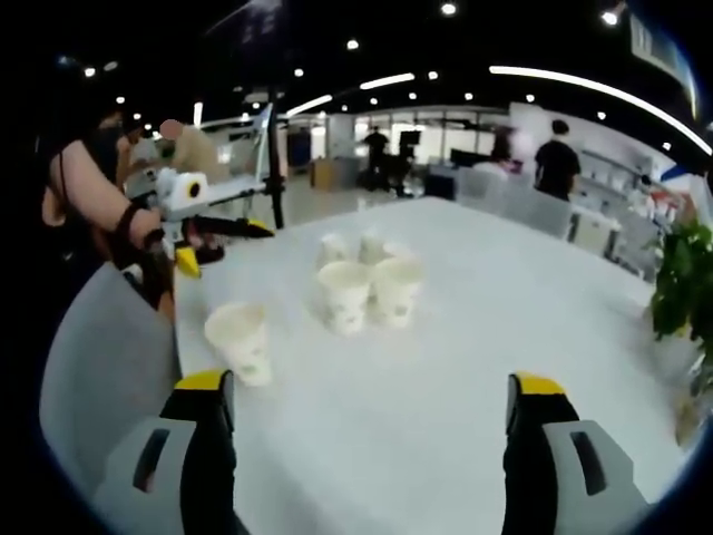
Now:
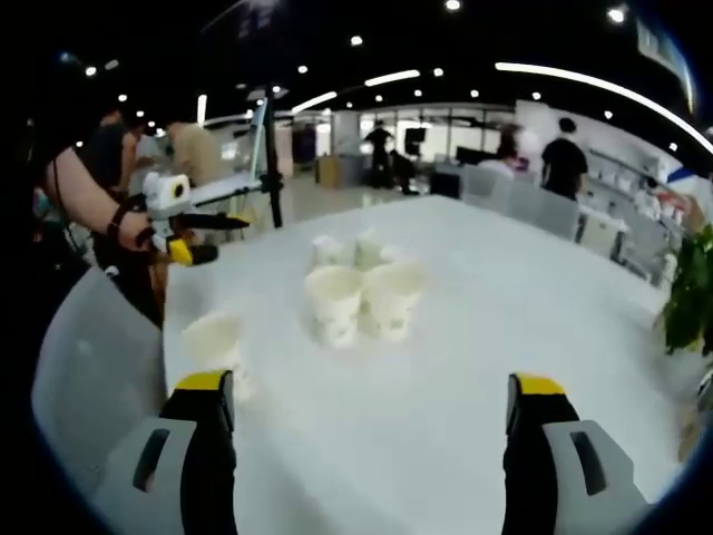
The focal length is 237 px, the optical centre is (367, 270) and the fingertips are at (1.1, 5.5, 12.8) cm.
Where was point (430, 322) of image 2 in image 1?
[431, 313]
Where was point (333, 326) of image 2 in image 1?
[343, 315]
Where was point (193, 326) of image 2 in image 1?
[211, 315]
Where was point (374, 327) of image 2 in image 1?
[381, 315]
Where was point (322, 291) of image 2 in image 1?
[333, 282]
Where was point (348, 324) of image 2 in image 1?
[357, 313]
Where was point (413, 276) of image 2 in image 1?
[415, 271]
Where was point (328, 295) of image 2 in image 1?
[339, 286]
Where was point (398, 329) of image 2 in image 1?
[402, 316]
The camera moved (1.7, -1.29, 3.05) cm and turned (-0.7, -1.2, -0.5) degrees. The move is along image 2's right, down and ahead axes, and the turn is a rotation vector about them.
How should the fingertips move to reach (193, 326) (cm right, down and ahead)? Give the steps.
Same point in image 1: (211, 315)
Lens distortion: too large to triangulate
Depth ≈ 20.1 cm
Right of the camera ≈ -19.1 cm
Down from the camera ≈ 6.0 cm
Offset = (right, down, depth) - fingertips = (-19.1, 6.0, 20.1) - (1.1, 5.5, 12.8) = (-20.2, 0.5, 7.3) cm
Between the fingers? no
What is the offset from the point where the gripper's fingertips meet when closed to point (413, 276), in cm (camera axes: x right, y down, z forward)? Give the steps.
Same point in image 1: (415, 271)
Lens distortion: small
Without the rotation = (415, 271) rotated by (0.7, 1.2, 0.5) degrees = (420, 269)
Shift in x = 420 - 413 = 7 px, too small to triangulate
Depth ≈ 29.9 cm
Right of the camera = (x - centre x) · depth / focal length = (413 - 367) · 29.9 / 237 = 5.8 cm
Down from the camera = (y - centre y) · depth / focal length = (276 - 270) · 29.9 / 237 = 0.8 cm
Offset = (right, down, depth) - fingertips = (5.8, 0.8, 29.9) - (1.1, 5.5, 12.8) = (4.7, -4.7, 17.1) cm
Between the fingers? no
